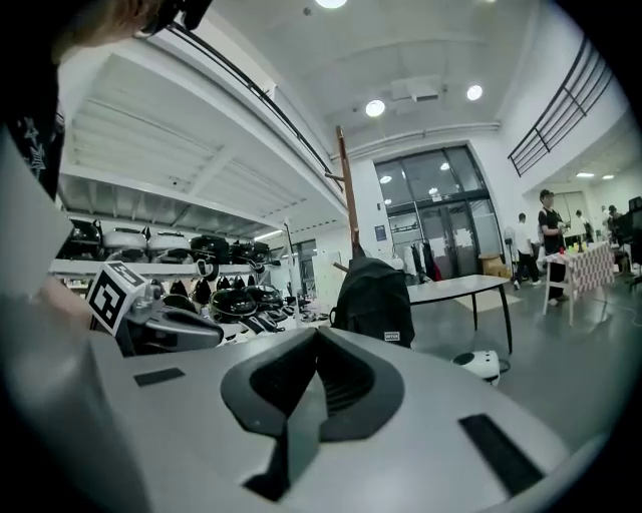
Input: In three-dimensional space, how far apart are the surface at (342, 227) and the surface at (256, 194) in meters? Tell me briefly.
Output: Best guess: 2.92 m.
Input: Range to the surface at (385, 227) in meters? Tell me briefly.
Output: Somewhere near 4.35 m.
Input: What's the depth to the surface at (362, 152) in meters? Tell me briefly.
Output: I'd estimate 4.41 m.
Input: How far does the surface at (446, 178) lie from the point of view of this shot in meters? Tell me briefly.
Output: Close to 3.76 m.
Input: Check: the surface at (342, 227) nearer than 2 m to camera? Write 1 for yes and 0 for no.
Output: 0
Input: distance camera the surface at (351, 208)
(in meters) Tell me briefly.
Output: It's roughly 0.60 m from the lens.
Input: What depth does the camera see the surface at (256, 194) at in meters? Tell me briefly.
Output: The depth is 2.70 m.
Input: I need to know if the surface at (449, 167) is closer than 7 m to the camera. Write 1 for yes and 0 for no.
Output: 1
